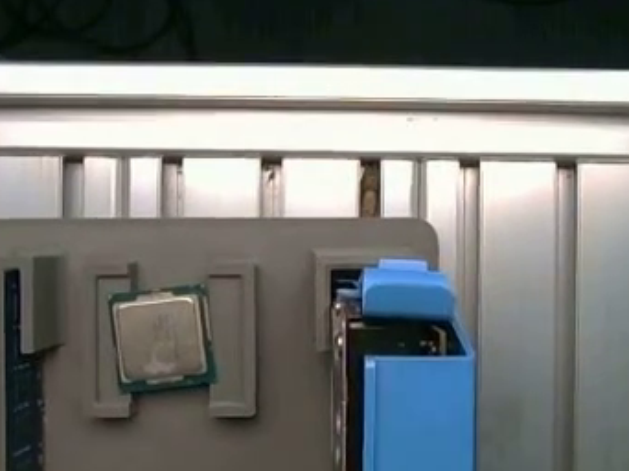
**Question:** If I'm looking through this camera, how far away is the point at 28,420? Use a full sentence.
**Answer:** The point at 28,420 has a depth from the camera of 27.8 cm.

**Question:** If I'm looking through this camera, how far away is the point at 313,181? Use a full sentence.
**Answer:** The point at 313,181 has a depth from the camera of 29.6 cm.

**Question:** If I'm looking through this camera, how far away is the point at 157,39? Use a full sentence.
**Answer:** The point at 157,39 has a depth from the camera of 114.0 cm.

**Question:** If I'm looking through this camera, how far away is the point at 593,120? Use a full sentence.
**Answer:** The point at 593,120 has a depth from the camera of 29.3 cm.

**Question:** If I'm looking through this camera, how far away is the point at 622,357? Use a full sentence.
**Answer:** The point at 622,357 has a depth from the camera of 28.8 cm.

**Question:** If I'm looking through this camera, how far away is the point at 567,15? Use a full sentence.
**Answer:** The point at 567,15 has a depth from the camera of 111.3 cm.

